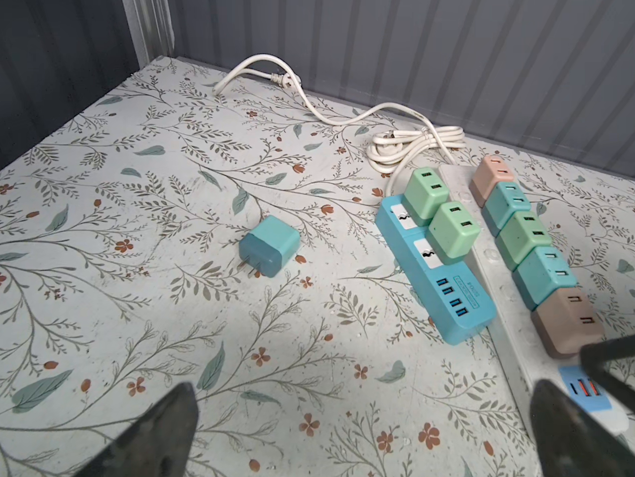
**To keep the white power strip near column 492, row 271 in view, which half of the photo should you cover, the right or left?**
left

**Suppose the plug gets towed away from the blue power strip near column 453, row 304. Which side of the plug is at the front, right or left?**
left

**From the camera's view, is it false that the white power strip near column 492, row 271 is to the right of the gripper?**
no

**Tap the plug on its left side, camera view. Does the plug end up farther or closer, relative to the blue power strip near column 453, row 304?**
closer

